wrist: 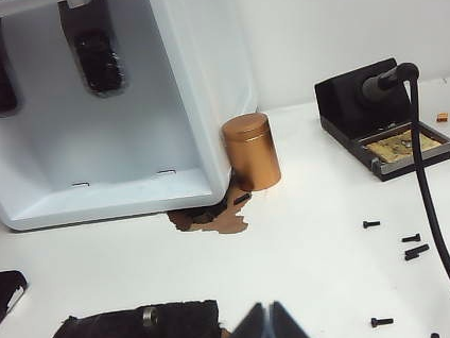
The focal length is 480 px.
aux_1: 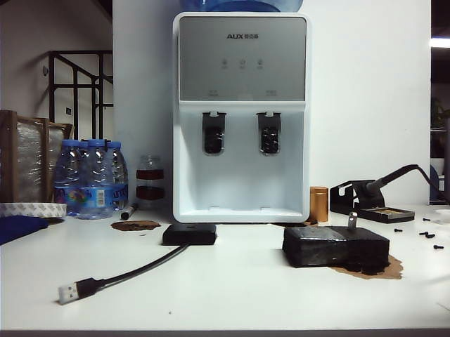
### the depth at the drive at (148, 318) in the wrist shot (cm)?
From where the picture was taken, the drive at (148, 318) in the wrist shot is about 29.3 centimetres away.

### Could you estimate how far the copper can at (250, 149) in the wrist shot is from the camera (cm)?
The copper can at (250, 149) in the wrist shot appears at a camera distance of 45.7 centimetres.

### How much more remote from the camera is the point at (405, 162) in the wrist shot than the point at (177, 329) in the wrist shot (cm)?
The front-to-back separation from the point at (177, 329) in the wrist shot back to the point at (405, 162) in the wrist shot is 13.6 centimetres.

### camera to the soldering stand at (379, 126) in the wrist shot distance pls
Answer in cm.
As far as I can tell, the soldering stand at (379, 126) in the wrist shot is 49.1 centimetres from the camera.

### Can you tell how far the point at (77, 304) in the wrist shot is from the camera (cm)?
From where the picture was taken, the point at (77, 304) in the wrist shot is about 39.4 centimetres away.

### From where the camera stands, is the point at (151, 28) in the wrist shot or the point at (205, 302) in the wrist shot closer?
In the depth comparison of the point at (151, 28) in the wrist shot and the point at (205, 302) in the wrist shot, the closer one is the point at (205, 302) in the wrist shot.

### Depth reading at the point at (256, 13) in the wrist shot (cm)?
The depth of the point at (256, 13) in the wrist shot is 61.7 centimetres.

